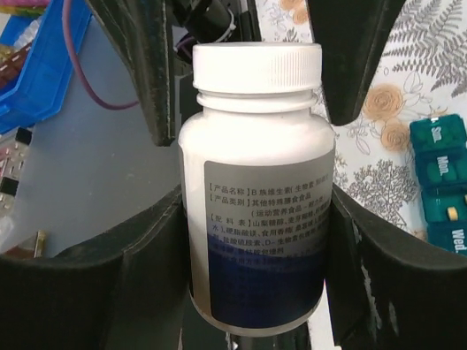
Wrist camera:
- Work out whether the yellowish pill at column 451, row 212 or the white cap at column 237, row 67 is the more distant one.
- the yellowish pill
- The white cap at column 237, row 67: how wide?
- 1.3 centimeters
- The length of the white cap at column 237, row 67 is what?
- 3.6 centimeters
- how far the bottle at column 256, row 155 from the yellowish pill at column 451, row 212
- 21.2 centimeters
